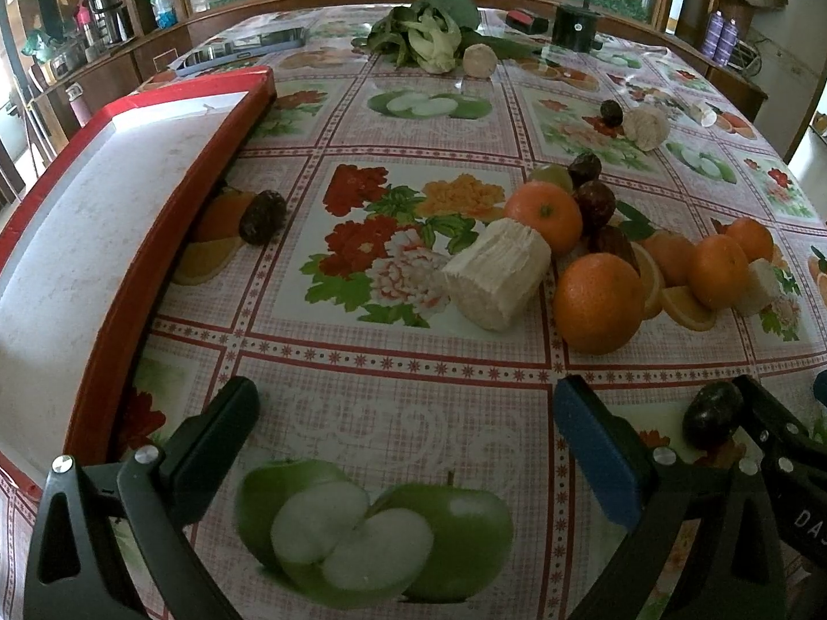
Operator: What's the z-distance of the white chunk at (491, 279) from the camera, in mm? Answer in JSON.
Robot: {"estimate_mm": 108}
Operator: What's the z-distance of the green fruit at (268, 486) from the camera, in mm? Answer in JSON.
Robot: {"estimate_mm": 91}
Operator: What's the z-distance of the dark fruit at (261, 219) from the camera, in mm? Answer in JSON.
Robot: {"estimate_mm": 144}
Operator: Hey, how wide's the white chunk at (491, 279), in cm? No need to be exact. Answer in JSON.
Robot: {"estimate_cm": 3}
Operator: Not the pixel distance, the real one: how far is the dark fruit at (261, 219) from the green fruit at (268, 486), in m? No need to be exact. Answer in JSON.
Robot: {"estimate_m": 0.11}
